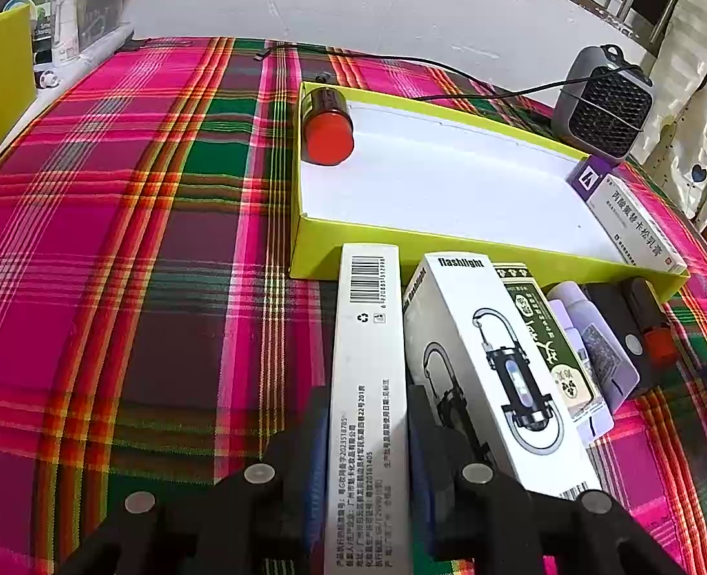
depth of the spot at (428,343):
0.13 m
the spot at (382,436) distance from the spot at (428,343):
0.04 m
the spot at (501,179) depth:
0.28 m
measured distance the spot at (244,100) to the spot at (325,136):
0.11 m
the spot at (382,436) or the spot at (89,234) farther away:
the spot at (89,234)
